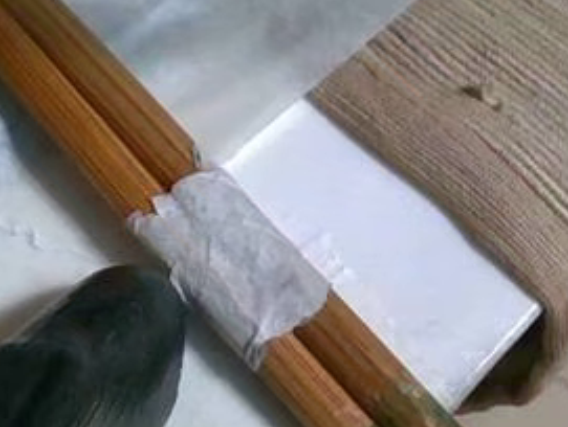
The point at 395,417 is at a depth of 101 millimeters.
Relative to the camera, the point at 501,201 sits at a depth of 121 millimeters.
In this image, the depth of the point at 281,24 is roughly 134 millimeters.
